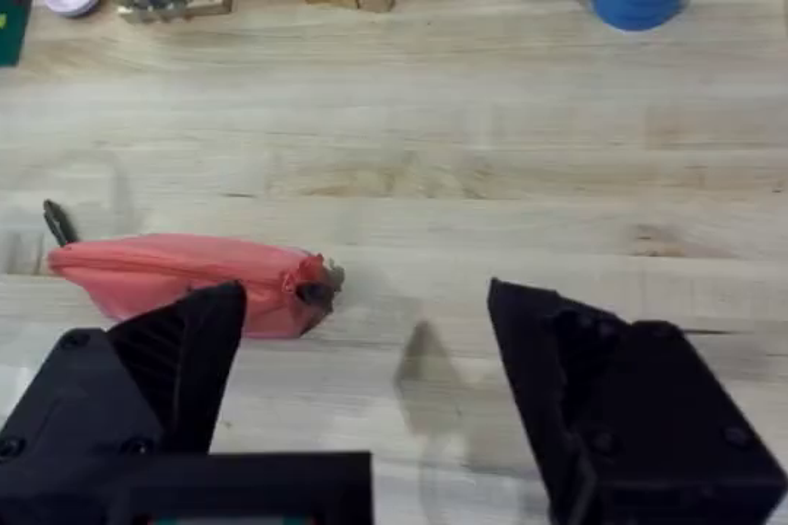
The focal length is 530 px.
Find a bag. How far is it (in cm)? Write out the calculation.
Pixel: (134, 271)
Edges: (48, 254), (330, 307)
Size in the image = √((330 - 48)² + (307 - 254)²) = 287 px
Real size ≈ 24.0 cm
Depth = focal length × real size / size in the image = 530 × 24.0 / 287 = 44.3 cm
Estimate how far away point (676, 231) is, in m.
0.427
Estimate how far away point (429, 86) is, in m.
0.499
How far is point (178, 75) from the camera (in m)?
0.564
